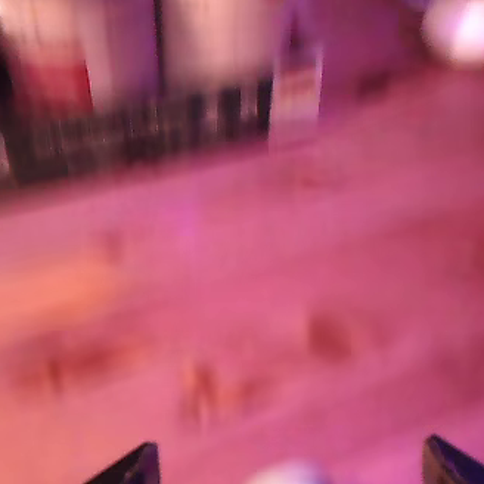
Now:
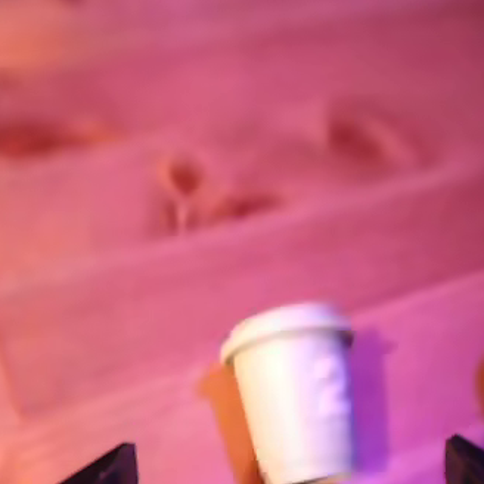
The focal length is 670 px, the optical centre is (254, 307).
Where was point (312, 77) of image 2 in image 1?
[293, 294]
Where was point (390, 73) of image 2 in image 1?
[352, 283]
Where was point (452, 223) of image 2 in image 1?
[408, 396]
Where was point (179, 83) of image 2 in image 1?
[195, 311]
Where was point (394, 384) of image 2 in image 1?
out of view
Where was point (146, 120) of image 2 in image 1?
[173, 342]
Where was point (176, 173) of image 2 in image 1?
[197, 380]
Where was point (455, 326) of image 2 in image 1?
[416, 477]
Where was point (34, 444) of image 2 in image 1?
out of view
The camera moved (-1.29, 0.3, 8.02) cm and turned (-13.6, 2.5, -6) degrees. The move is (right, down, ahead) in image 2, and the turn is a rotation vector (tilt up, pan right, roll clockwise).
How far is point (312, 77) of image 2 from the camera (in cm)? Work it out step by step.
Match in image 1: (293, 294)
Lens distortion: small
With the camera's turn undone = (293, 294) rotated by (13.6, -2.5, 6) degrees = (274, 134)
Parallax in y = 134 - 77 = 57 px
Pixels from centre = 134 - 307 = -173 px
Depth = (focal length * move down - pixels from centre * move ahead) / parallax = (670 * 0.3 - (-173) * 8.02) / 57 = (201 - (-1387.46)) / 57 = 1588.46 / 57 = 27.9 cm
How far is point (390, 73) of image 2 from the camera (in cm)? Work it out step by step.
Match in image 1: (352, 283)
Lens distortion: small
With the camera's turn undone = (352, 283) rotated by (13.6, -2.5, 6) degrees = (336, 130)
Parallax in y = 130 - 73 = 57 px
Pixels from centre = 130 - 307 = -177 px
Depth = (focal length * move down - pixels from centre * move ahead) / parallax = (670 * 0.3 - (-177) * 8.02) / 57 = (201 - (-1419.54)) / 57 = 1620.54 / 57 = 28.4 cm
